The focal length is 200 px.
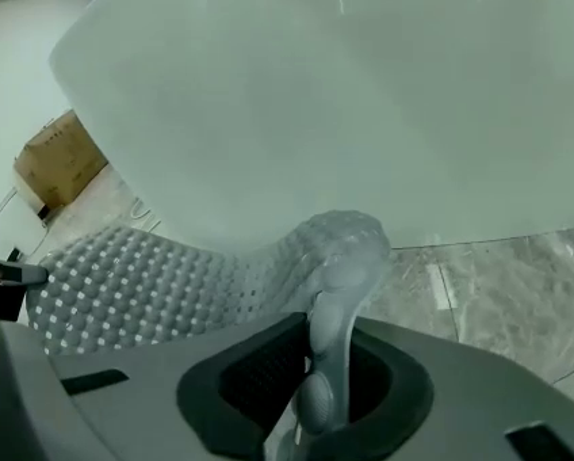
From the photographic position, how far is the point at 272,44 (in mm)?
159

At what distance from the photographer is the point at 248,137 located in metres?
0.261

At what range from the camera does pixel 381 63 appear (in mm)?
154

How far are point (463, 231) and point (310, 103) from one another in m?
0.397

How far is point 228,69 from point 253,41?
0.145ft

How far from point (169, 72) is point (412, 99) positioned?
29.1cm

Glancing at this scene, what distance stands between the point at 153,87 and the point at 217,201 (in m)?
0.221

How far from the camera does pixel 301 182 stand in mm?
314

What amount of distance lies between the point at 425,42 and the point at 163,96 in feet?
1.046

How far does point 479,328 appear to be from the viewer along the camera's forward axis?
261 mm

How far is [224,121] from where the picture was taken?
24.5 cm

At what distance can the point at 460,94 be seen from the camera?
5.98 inches

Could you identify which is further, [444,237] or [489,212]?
[444,237]

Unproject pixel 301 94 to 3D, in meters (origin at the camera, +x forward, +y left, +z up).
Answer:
(0.200, -0.013, 0.153)

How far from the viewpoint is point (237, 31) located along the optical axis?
0.498ft

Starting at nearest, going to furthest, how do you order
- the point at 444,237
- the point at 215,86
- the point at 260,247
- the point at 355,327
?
the point at 355,327 < the point at 215,86 < the point at 444,237 < the point at 260,247

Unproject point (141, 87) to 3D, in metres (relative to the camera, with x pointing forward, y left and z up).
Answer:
(0.210, 0.203, 0.184)

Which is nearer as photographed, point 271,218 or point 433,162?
point 433,162

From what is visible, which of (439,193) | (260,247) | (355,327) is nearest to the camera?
(355,327)

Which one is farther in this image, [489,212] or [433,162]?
[489,212]

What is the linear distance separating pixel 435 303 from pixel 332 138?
1.151ft

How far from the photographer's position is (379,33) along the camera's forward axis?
0.130 m

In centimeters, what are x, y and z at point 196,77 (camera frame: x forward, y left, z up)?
(19.8, 11.2, 17.7)
